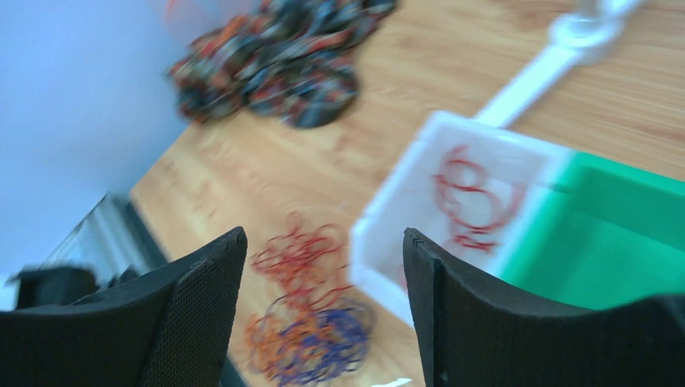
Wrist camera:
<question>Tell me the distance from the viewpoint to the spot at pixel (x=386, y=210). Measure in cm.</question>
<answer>32.0 cm</answer>
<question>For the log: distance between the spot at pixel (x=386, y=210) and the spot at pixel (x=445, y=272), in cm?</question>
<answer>22.6 cm</answer>
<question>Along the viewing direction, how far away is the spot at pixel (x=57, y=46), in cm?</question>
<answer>50.7 cm</answer>
